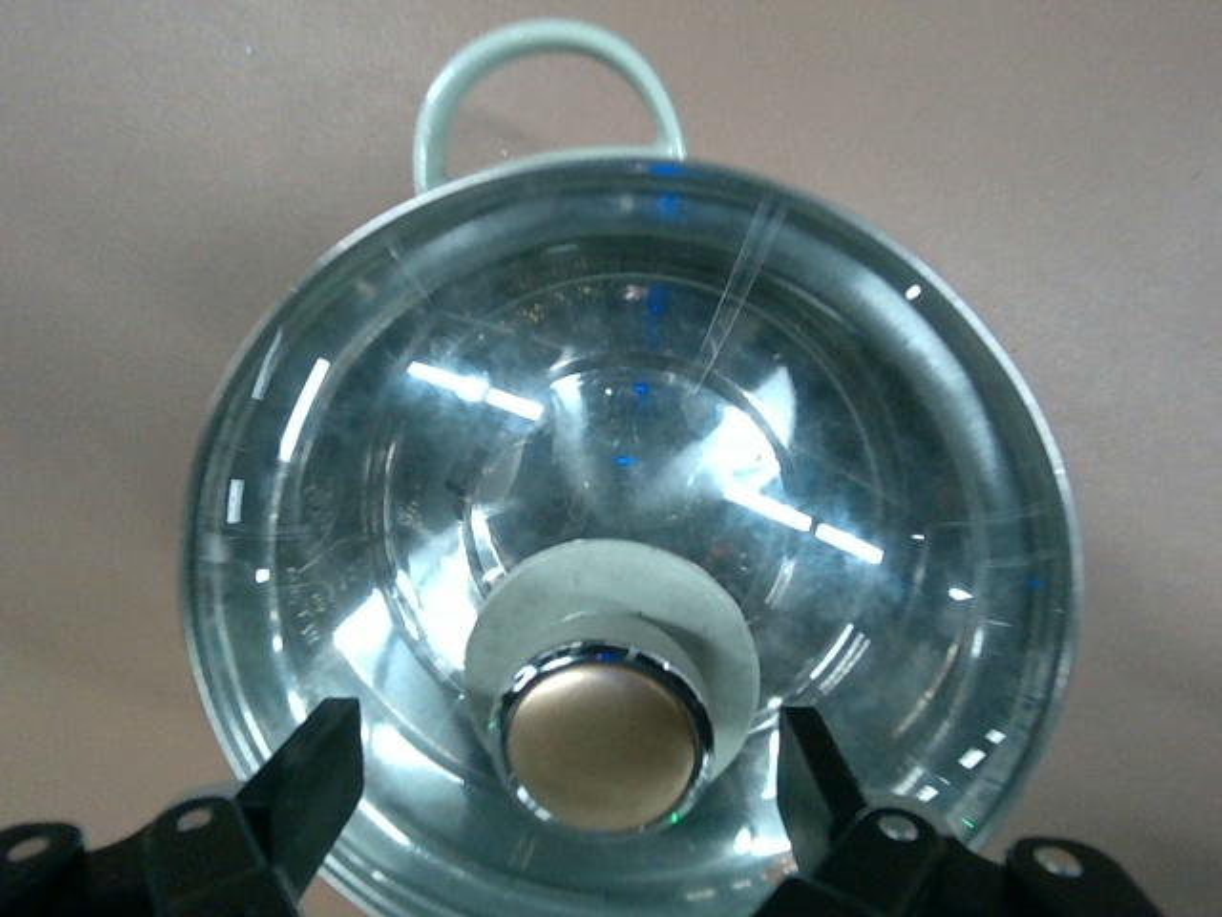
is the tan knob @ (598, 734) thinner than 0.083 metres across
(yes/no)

yes

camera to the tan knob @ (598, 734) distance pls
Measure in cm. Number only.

14

